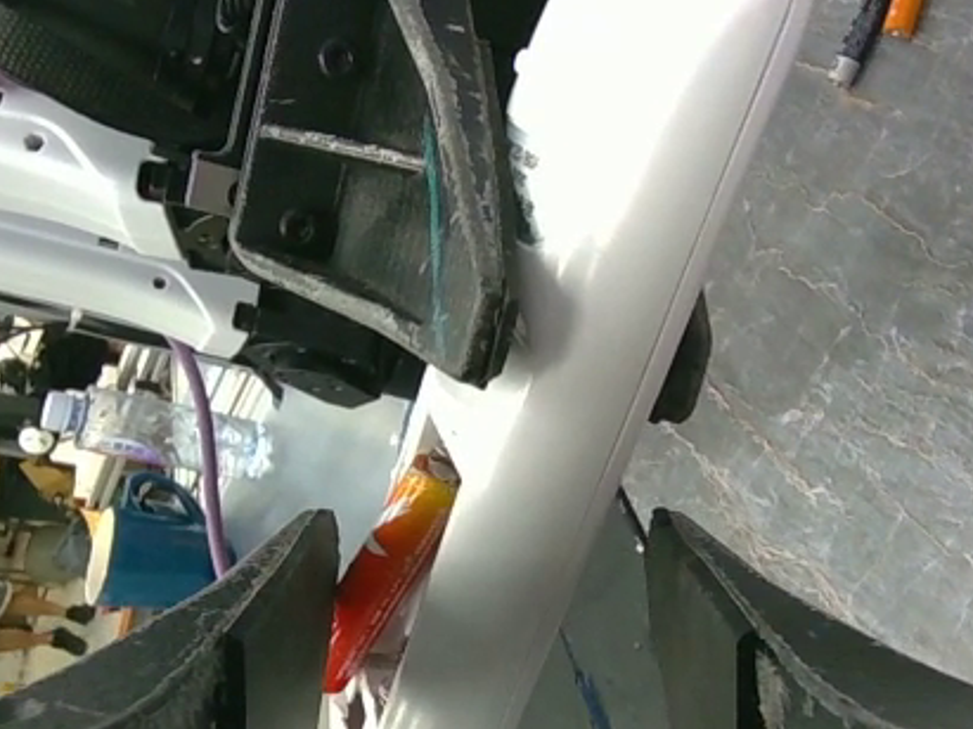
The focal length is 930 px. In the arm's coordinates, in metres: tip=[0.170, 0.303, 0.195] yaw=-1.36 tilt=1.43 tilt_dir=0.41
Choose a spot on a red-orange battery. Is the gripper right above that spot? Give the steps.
Red-orange battery: at (391, 566)
Going straight down, the gripper lands at: (488, 526)
Gap right in the picture ≈ -0.004 m
Gap up in the picture ≈ -0.008 m
Picture right, in the arm's axes = (cos(yaw), sin(yaw)) = (cos(-1.36), sin(-1.36)) = (0.209, -0.978)
Picture up, in the arm's axes = (-sin(yaw), cos(yaw)) = (0.978, 0.209)
Move = gap right × picture right + gap up × picture up = -0.004 × (0.209, -0.978) + (-0.008) × (0.978, 0.209) = (-0.009, 0.002) m
Target = tip + move = (0.170, 0.303) + (-0.009, 0.002) = (0.161, 0.305) m
Distance to move = √((-0.009)² + 0.002²) = 0.009 m
Lined up (within 0.02 m)? 0.009 < 0.02, so yes
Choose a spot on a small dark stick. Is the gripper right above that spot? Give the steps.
Small dark stick: at (860, 36)
Going straight down, the gripper lands at: (488, 526)
Gap right in the picture ≈ -0.008 m, ignoring height (the point only appears right of the landing spot because of the viewpoint)
Gap up in the picture ≈ 0.226 m
Picture right, in the arm's axes = (cos(yaw), sin(yaw)) = (cos(-1.36), sin(-1.36)) = (0.209, -0.978)
Picture up, in the arm's axes = (-sin(yaw), cos(yaw)) = (0.978, 0.209)
Move = gap right × picture right + gap up × picture up = -0.008 × (0.209, -0.978) + 0.226 × (0.978, 0.209) = (0.219, 0.055) m
Target = tip + move = (0.170, 0.303) + (0.219, 0.055) = (0.389, 0.358) m
Distance to move = √(0.219² + 0.055²) = 0.226 m
Lined up (within 0.02 m)? 0.226 ≥ 0.02, so no
